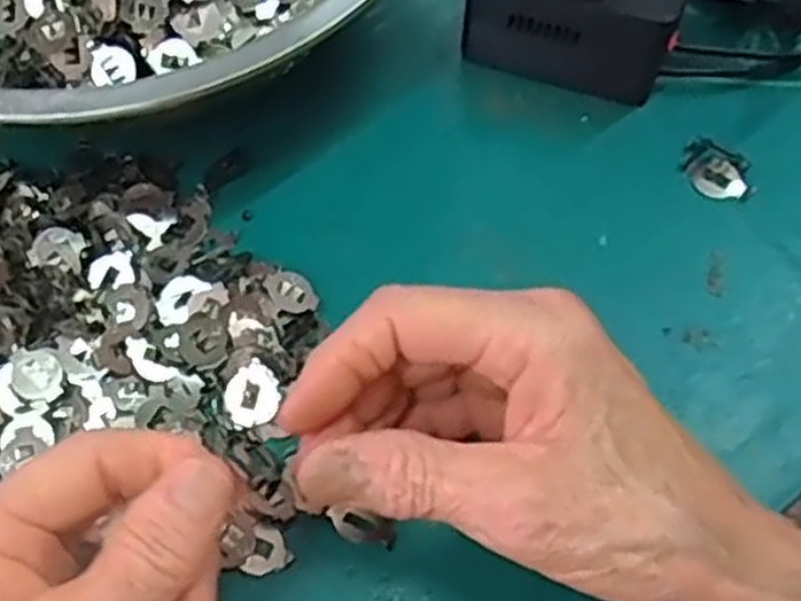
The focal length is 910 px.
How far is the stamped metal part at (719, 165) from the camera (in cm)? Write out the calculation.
Edge pixels: (679, 169), (749, 169)
Physical size ≈ 2.6 cm
Size in the image = 749 - 679 = 70 px
Distance = focal length * physical size / size in the image = 910 * 2.6 / 70 = 33.8 cm
